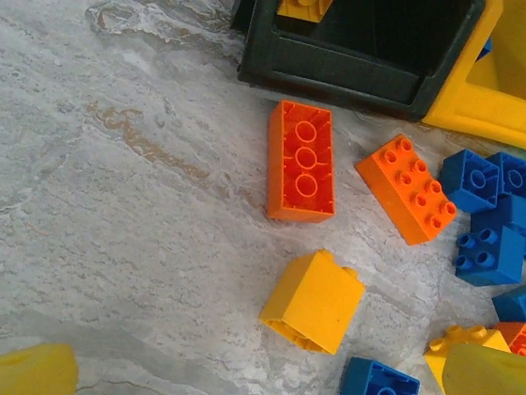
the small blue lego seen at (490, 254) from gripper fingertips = 0.19 m
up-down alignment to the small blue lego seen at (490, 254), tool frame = down 0.04 m
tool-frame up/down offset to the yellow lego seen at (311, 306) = down 0.04 m
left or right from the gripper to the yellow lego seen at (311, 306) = right
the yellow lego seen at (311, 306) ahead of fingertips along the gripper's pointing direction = 0.07 m
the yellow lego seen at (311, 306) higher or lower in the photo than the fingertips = higher
